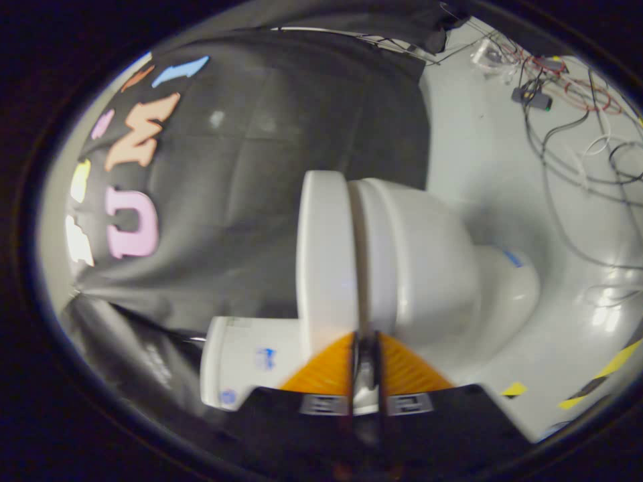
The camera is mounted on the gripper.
Operator: How far does the camera sit from pixel (356,106), in m?
Robot: 0.597 m
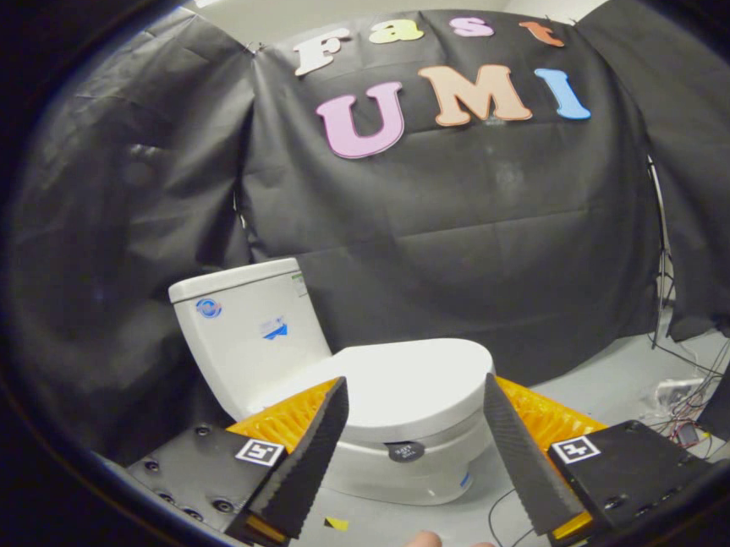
Operator: How far does the camera sit from pixel (572,385), in m?
Robot: 0.662 m
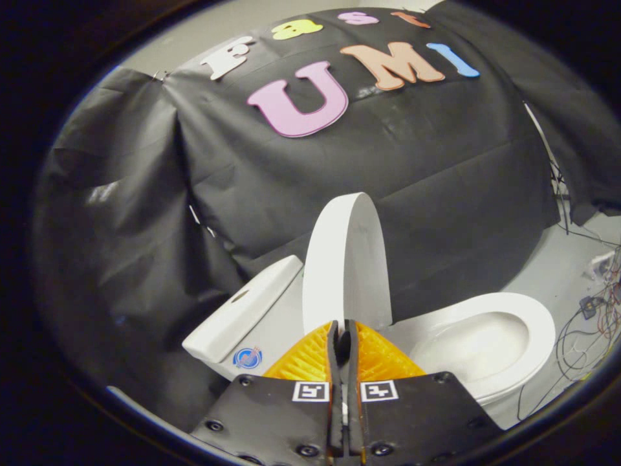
Operator: How far does the camera sit from the tank located at (240,317), in m?
Robot: 0.281 m
